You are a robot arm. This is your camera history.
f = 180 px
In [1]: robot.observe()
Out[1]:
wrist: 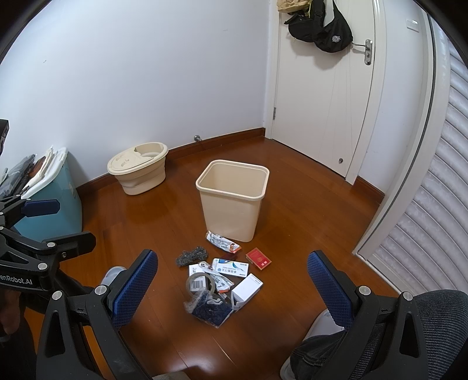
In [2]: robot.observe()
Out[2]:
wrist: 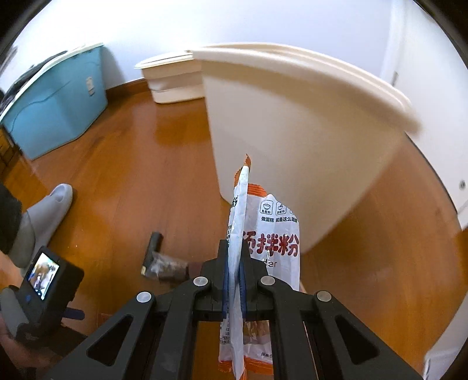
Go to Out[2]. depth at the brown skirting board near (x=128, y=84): 69 cm
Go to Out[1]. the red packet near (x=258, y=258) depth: 66 cm
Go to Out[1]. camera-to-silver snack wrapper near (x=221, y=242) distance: 70 cm
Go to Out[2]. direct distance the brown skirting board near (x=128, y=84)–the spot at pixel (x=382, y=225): 118 cm
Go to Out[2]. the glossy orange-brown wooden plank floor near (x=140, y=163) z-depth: 40 cm
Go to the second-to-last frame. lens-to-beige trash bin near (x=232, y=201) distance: 60 cm
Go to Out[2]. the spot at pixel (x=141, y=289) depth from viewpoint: 24 cm
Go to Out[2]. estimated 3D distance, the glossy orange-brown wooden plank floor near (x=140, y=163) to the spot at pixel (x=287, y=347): 46 cm
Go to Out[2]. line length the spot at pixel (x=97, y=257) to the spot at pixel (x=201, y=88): 63 cm
